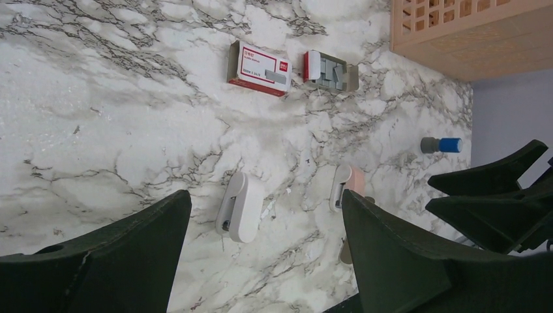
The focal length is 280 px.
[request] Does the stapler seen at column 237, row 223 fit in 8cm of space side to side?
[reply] Yes
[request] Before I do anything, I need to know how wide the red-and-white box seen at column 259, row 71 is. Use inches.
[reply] About 1.6in
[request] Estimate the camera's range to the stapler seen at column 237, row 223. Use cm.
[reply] About 25.5cm
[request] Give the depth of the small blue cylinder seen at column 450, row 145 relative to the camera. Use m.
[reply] About 0.508m
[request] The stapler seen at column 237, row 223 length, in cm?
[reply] About 6.0cm
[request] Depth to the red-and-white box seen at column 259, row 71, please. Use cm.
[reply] About 28.7cm
